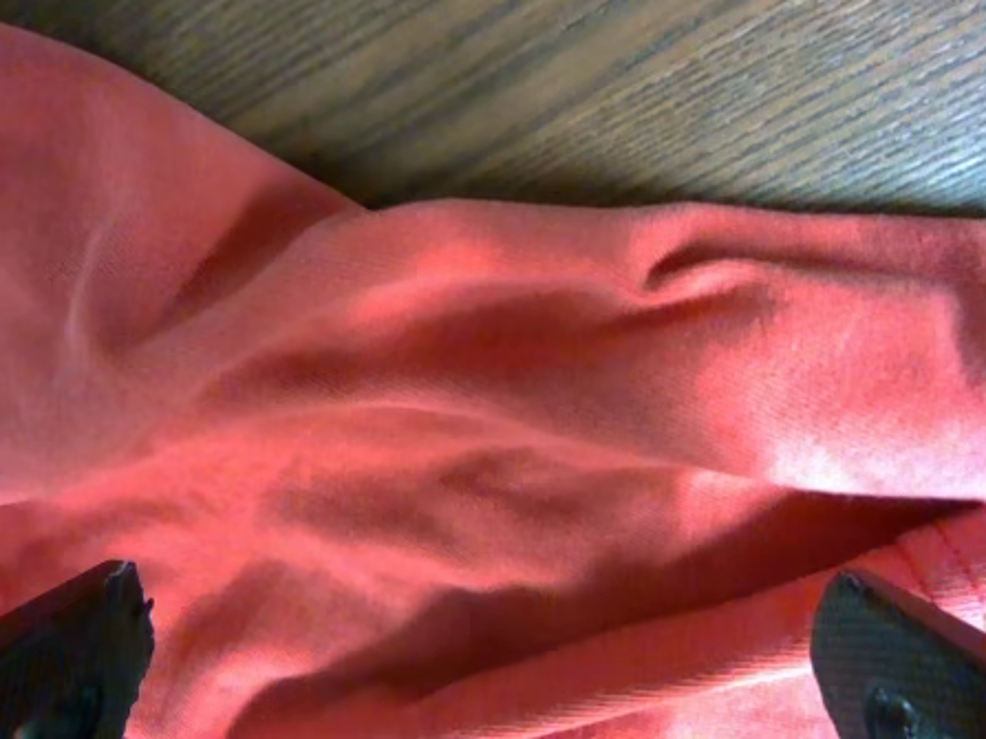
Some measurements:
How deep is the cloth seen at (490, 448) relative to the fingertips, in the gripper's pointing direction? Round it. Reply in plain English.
About 6 cm along the axis.
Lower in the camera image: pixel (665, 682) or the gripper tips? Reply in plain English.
In the camera image, pixel (665, 682) appears lower than the gripper tips.
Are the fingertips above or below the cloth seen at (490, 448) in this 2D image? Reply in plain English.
The fingertips appear below the cloth seen at (490, 448) in the 2D image.
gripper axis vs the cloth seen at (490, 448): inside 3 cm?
Yes.
